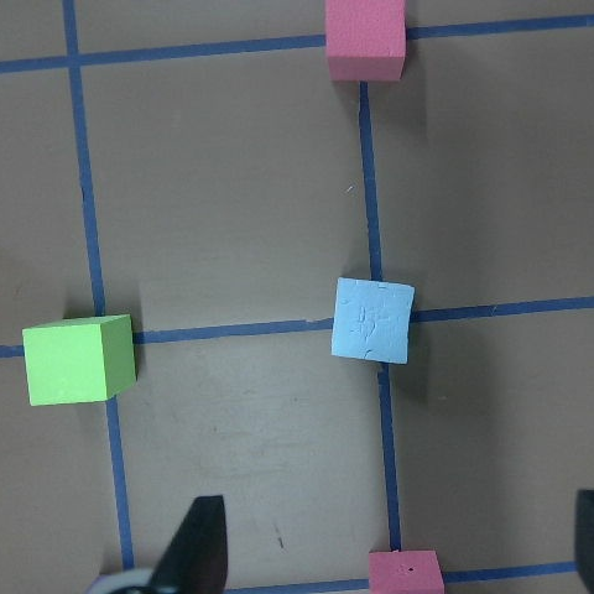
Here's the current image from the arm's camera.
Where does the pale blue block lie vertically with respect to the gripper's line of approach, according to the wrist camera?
Up: 1.7 cm.
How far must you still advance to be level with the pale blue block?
29.8 cm.
